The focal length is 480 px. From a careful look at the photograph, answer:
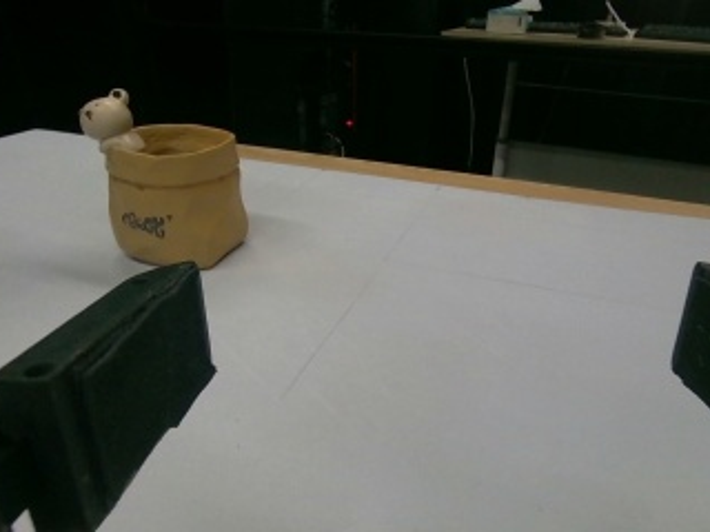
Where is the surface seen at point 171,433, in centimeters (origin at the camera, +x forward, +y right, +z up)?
(20.5, -7.4, -6.9)

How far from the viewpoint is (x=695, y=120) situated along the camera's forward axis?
1430 millimetres

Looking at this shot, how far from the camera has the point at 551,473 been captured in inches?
7.03

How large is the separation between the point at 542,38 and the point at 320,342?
42.24 inches

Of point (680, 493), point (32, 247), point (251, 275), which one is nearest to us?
point (680, 493)

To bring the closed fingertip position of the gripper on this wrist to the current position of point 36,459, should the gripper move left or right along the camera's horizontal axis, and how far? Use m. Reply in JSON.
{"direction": "left", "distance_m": 0.057}

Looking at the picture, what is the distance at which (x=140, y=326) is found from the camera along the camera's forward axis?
2.85 inches

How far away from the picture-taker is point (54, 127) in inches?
55.30

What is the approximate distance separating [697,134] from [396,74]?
105.1cm

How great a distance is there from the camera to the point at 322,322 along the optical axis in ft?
0.881

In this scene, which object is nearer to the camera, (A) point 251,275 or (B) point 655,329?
(B) point 655,329

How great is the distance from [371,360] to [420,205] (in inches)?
7.90

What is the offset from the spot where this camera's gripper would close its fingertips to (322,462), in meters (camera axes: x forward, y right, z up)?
(0.079, -0.032, -0.070)

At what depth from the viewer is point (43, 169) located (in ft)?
1.633

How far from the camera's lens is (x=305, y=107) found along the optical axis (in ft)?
6.229

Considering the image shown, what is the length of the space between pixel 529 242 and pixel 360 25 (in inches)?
73.58

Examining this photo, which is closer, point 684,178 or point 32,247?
point 32,247

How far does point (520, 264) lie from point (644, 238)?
0.113 meters

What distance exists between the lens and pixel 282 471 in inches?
7.35

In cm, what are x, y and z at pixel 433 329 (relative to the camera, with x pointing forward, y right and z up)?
(26.0, 4.3, -3.4)

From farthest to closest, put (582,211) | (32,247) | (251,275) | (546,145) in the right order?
1. (546,145)
2. (582,211)
3. (32,247)
4. (251,275)

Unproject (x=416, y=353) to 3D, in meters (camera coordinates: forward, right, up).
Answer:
(0.242, 0.031, -0.044)

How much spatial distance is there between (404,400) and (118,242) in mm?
224

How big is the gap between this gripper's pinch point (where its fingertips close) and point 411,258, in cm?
21.9

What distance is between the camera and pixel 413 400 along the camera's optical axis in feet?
0.707

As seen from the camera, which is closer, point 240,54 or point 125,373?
point 125,373

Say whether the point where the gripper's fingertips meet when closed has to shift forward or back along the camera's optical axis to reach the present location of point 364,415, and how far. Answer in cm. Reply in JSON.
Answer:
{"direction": "forward", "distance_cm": 9.7}
